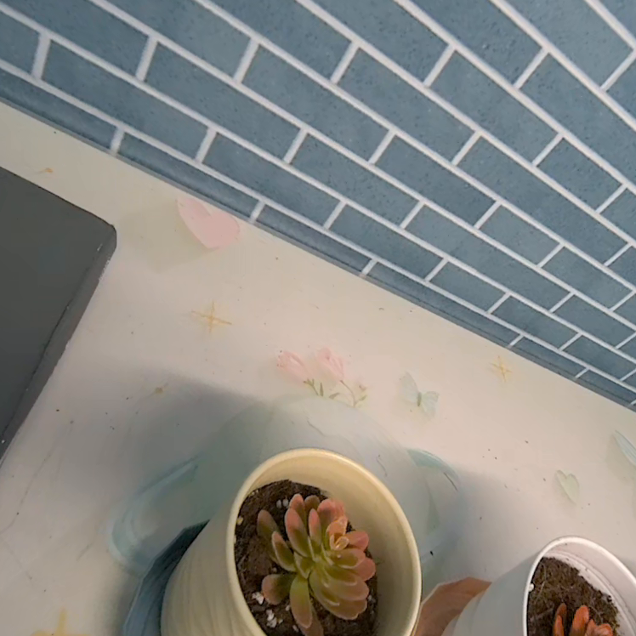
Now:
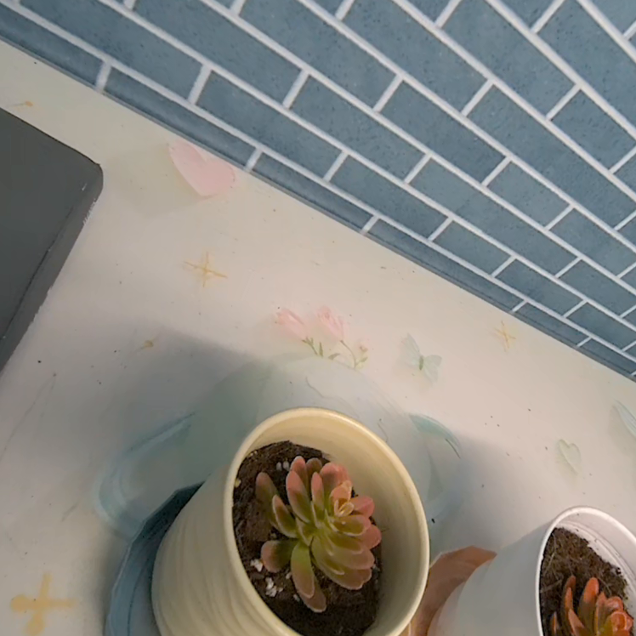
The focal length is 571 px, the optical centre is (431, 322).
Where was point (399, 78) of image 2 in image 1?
[391, 133]
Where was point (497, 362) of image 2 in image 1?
[495, 396]
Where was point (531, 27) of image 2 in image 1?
[514, 83]
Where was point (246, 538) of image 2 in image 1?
[247, 573]
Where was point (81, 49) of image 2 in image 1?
[96, 118]
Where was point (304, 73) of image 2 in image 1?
[303, 132]
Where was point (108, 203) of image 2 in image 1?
[121, 260]
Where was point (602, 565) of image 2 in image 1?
[593, 593]
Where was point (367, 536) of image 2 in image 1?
[362, 569]
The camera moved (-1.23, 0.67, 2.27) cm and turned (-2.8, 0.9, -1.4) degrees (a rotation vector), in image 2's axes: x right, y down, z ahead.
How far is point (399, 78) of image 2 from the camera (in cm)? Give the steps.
Same point in image 1: (391, 133)
Lens distortion: small, but non-square pixels can throw off triangulation
Depth ≈ 46.9 cm
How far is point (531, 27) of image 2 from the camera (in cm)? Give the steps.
Same point in image 1: (514, 83)
Lens distortion: small, but non-square pixels can throw off triangulation
Depth ≈ 44.4 cm
